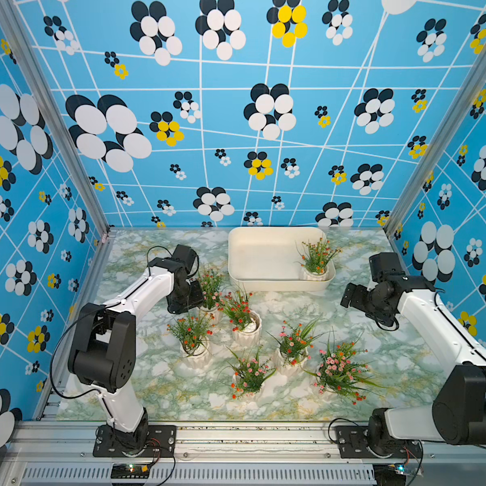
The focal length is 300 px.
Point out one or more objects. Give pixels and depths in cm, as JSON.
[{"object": "orange potted gypsophila", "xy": [316, 256], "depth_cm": 99.7}, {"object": "pink potted gypsophila", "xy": [292, 354], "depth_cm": 78.3}, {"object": "white plastic storage box", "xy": [268, 259], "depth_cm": 116.7}, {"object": "pink potted gypsophila front", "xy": [250, 373], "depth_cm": 73.6}, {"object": "pink potted gypsophila large", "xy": [340, 371], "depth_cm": 71.4}, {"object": "aluminium front rail frame", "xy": [207, 453], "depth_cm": 74.5}]
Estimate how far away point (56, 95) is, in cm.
86.3
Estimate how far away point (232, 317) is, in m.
0.85
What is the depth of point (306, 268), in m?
0.98
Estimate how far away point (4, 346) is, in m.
0.73
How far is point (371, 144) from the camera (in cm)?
97.8
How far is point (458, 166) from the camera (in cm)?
90.1
